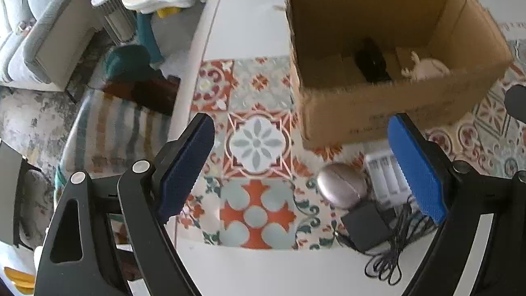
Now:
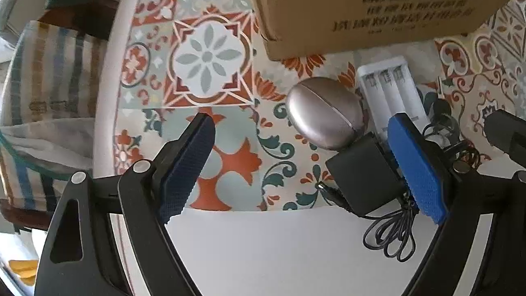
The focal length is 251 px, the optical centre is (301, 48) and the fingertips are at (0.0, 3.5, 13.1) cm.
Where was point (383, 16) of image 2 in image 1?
[383, 125]
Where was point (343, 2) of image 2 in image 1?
[356, 121]
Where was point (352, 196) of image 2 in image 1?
[357, 239]
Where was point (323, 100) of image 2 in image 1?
[341, 178]
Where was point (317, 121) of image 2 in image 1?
[336, 191]
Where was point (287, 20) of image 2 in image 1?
[320, 131]
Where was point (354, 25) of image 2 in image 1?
[363, 130]
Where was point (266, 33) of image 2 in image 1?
[305, 135]
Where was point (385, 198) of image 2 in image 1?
[379, 240]
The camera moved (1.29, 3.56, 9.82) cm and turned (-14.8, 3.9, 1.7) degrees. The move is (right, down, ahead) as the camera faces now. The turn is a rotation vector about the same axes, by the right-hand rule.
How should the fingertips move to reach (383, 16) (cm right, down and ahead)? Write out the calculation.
Match in image 1: (383, 125)
Lens distortion: too large to triangulate
Estimated depth ≈ 17.4 cm
Right of the camera ≈ 6.0 cm
Down from the camera ≈ -2.3 cm
Offset = (right, down, depth) − fingertips = (6.0, -2.3, 17.4) − (0.0, 3.5, 13.1) = (6.0, -5.8, 4.3) cm
Between the fingers? no
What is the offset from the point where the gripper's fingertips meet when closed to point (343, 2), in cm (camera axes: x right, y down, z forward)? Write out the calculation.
Match in image 1: (356, 121)
Lens distortion: too large to triangulate
Estimated depth ≈ 15.0 cm
Right of the camera ≈ 2.5 cm
Down from the camera ≈ -2.9 cm
Offset = (right, down, depth) − fingertips = (2.5, -2.9, 15.0) − (0.0, 3.5, 13.1) = (2.5, -6.4, 1.9) cm
Between the fingers? no
